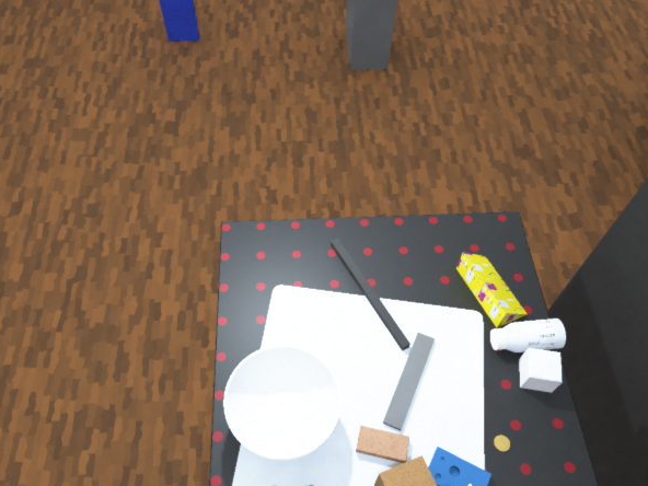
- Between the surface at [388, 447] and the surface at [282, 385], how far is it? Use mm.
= 165
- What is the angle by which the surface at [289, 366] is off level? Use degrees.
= 57
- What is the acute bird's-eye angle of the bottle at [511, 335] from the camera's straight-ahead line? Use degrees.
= 81
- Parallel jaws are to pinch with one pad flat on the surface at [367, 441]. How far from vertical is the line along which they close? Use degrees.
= 0
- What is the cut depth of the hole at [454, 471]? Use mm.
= 7
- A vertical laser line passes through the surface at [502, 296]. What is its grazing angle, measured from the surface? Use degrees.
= 49
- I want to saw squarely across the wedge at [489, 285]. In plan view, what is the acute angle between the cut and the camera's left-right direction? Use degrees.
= 27
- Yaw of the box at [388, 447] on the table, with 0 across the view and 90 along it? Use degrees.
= 12
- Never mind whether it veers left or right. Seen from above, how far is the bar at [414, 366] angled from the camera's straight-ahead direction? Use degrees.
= 22
